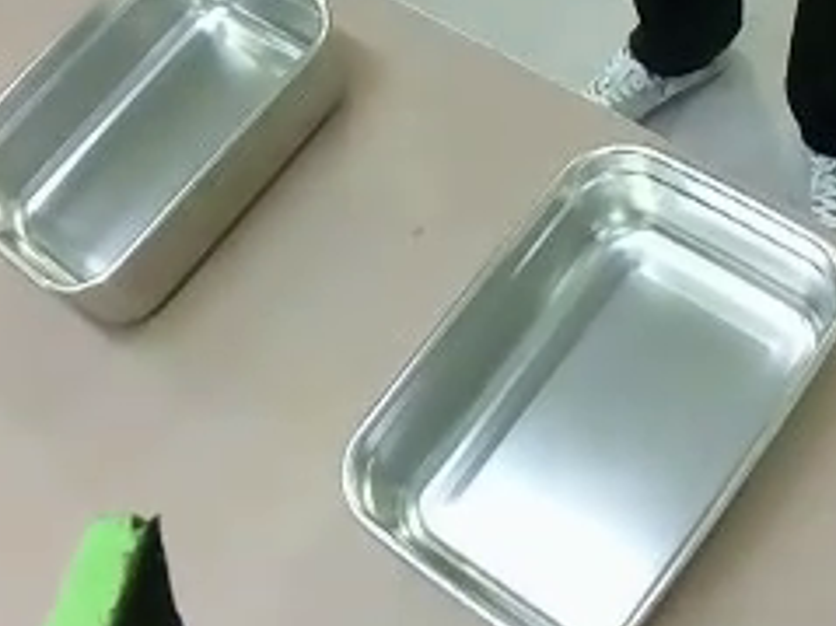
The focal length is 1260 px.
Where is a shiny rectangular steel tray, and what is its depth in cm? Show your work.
Position in the image: (575, 424)
Edge pixels: (450, 593), (748, 196)
Apparent span = sqrt((748 - 450)^2 + (593 - 196)^2) = 496 px
Actual span: about 19.2 cm
Depth = focal length * actual span / apparent span = 1260 * 19.2 / 496 = 48.8 cm
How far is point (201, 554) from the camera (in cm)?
50.9
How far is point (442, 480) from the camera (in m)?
0.501
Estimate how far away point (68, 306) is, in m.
0.589
